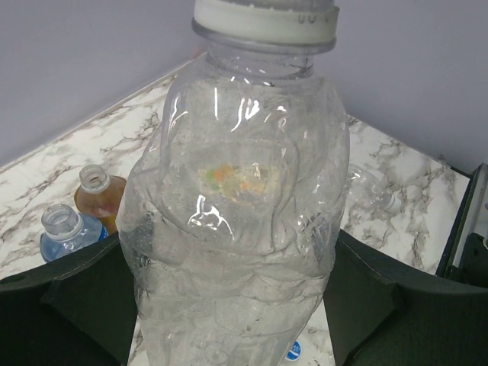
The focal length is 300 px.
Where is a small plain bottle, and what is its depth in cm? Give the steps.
Pixel: (368, 192)
Edge pixels: (347, 177), (398, 210)
Size in pixels = √((398 - 347)² + (210 - 177)²) = 61 px
True size ≈ 11.3 cm
Distance = focal length × true size / size in pixels = 300 × 11.3 / 61 = 55.6 cm
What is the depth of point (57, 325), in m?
0.073
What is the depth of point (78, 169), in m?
0.556
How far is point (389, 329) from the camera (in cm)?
7.0
